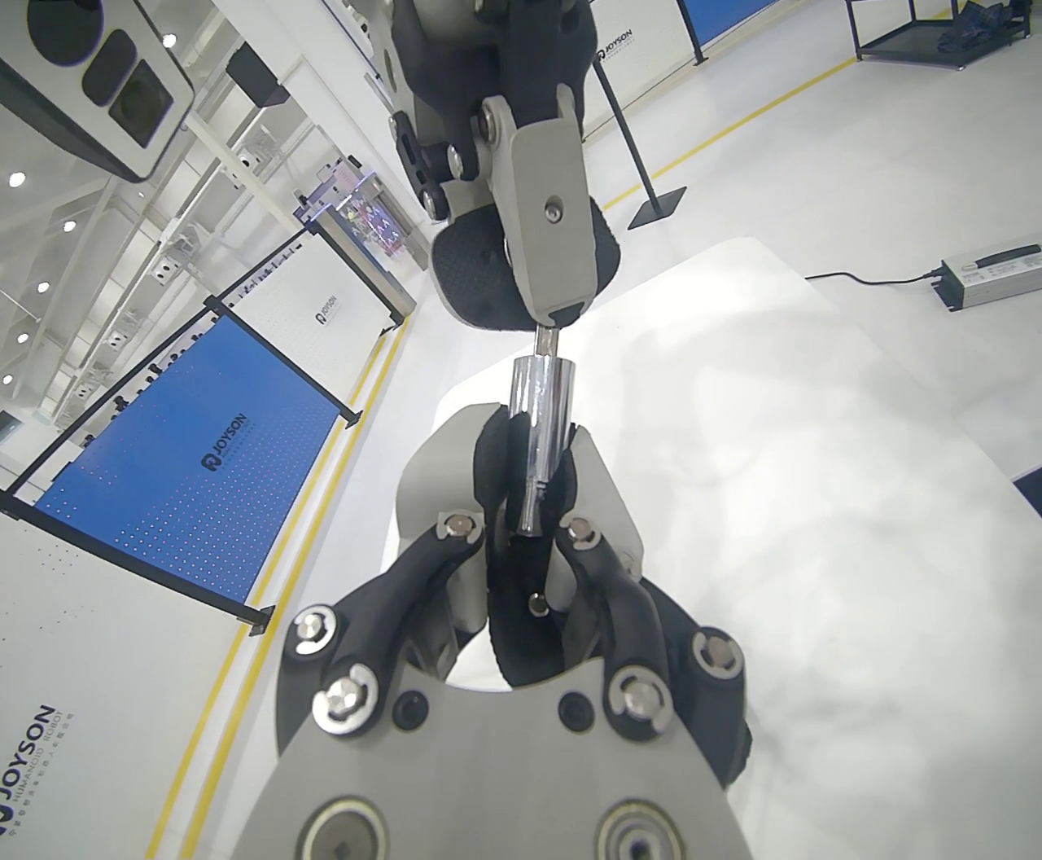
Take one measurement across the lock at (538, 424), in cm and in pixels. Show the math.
Actual size ≈ 6.1 cm
Opposite edges: (528, 537), (547, 327)
Apparent size = √((547 − 528)² + (537 − 327)²) = 211 px
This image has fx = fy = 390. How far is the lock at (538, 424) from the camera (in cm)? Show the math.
Distance from the camera = focal length × actual size / apparent size = 390 × 6.1 / 211 = 11.3 cm
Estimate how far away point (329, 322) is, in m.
3.176
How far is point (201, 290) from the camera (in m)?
4.714
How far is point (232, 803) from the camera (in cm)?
127.6
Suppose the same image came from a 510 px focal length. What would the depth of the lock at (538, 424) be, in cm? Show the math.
Distance from the camera = focal length × actual size / apparent size = 510 × 6.1 / 211 = 14.7 cm
